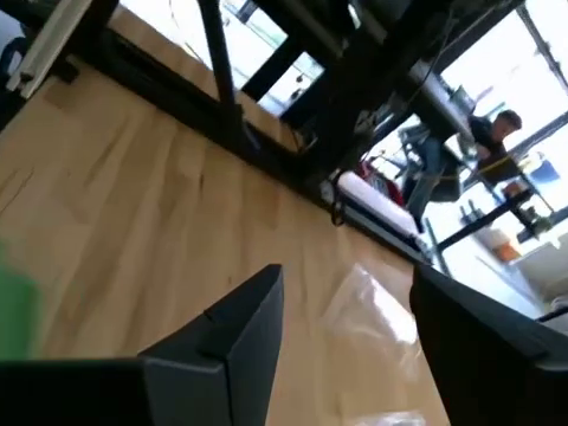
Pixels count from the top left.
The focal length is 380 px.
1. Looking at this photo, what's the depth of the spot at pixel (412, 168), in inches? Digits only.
133.0
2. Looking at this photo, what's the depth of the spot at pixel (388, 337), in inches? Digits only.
22.6
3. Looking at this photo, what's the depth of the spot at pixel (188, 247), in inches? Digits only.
16.5
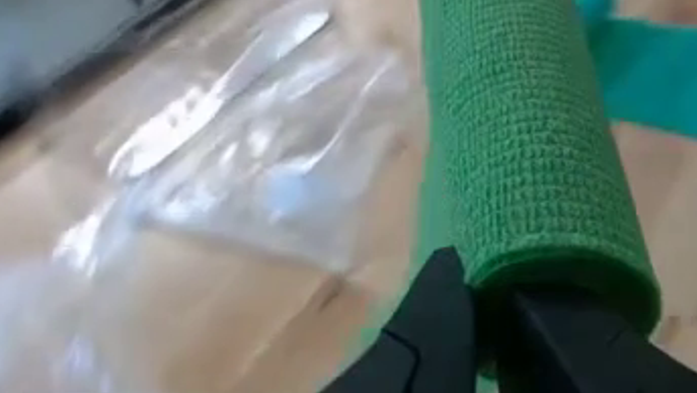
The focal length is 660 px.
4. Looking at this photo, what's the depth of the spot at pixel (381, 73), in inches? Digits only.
18.4
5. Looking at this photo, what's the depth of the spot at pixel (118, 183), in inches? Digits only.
17.8
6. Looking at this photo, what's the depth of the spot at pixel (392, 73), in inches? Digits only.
18.3
